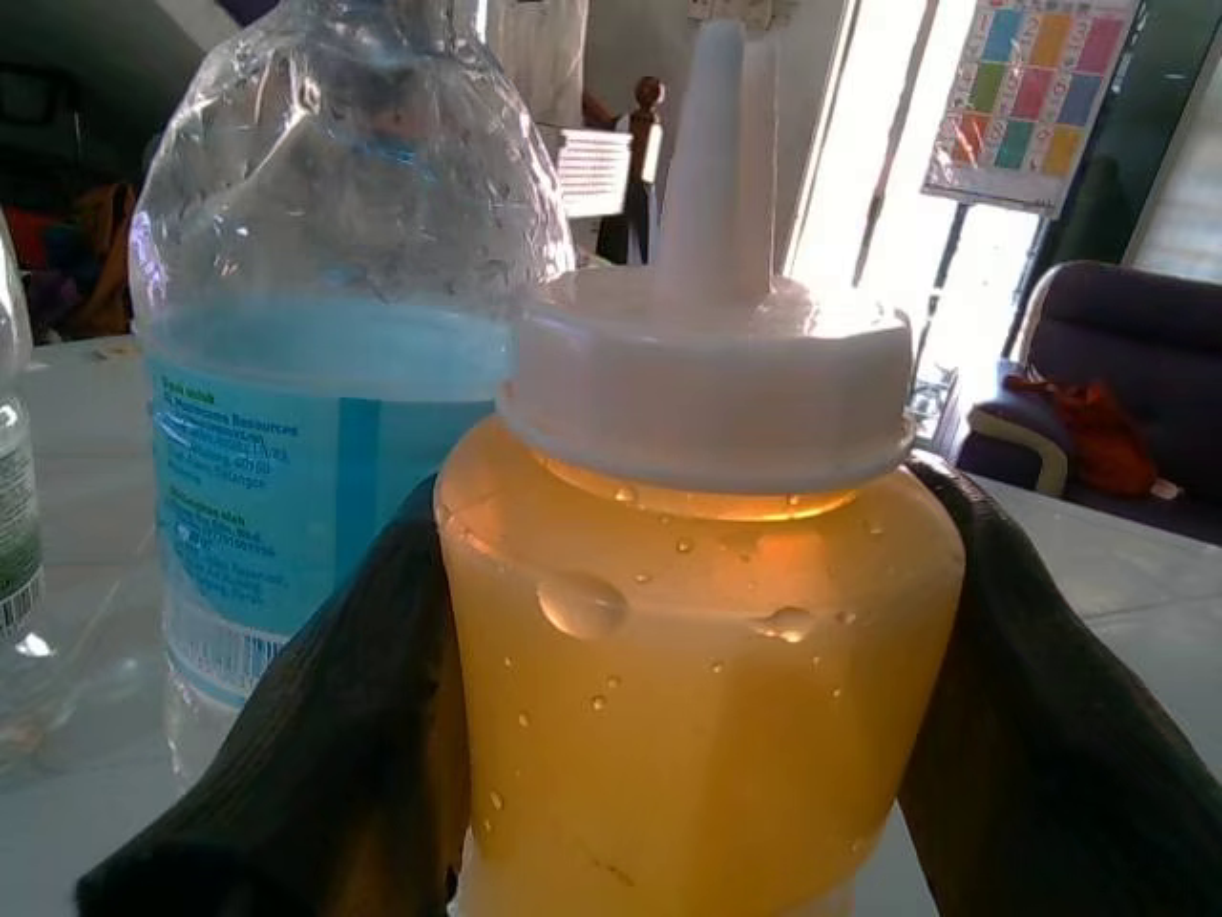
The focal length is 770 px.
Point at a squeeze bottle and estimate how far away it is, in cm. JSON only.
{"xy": [707, 577], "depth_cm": 5.8}
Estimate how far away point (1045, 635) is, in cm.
6.1
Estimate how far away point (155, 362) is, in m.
0.111
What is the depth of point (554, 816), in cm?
6.7
